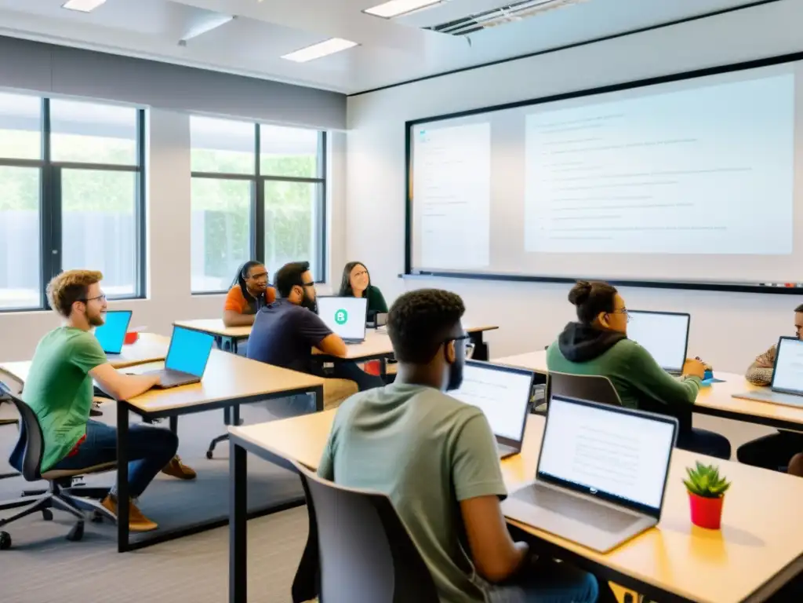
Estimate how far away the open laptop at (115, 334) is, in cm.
423.0
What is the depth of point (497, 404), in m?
2.213
